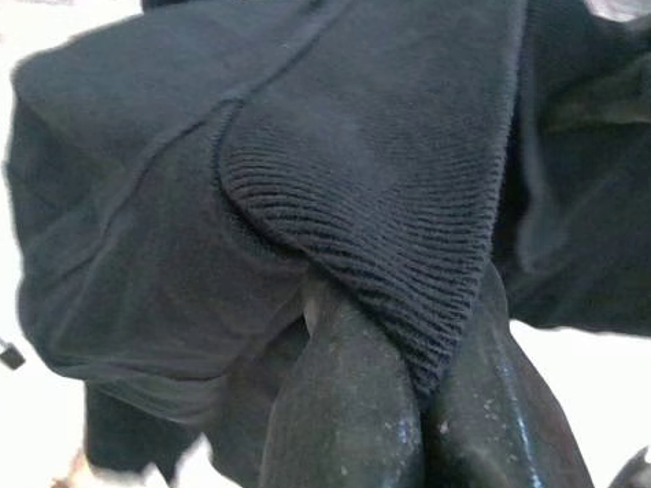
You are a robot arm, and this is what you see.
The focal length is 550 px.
[request] Who is nearer to the camera, pixel x=463, y=383 or pixel x=2, y=52?
[reply] pixel x=463, y=383
[request] Who is nearer to the camera, pixel x=396, y=177 or pixel x=81, y=477?
[reply] pixel x=396, y=177
[request] How distant is pixel x=443, y=285 from pixel x=414, y=169 in centimetres? Just the number.
[reply] 2.1
[request] distance pixel x=396, y=177 and pixel x=81, y=477
Use centimetres. Just the number.
[reply] 80.9
[request] Please tell me the depth of pixel x=337, y=204 as seen from the camera. Use centimetres. Just the number.
[reply] 7.7
[request] Please estimate how far pixel x=463, y=383 lies from pixel x=337, y=204. Use centimetres. Just the number.
[reply] 3.0
[request] What's the depth to pixel x=443, y=285 in centimetres? Just the number.
[reply] 6.7
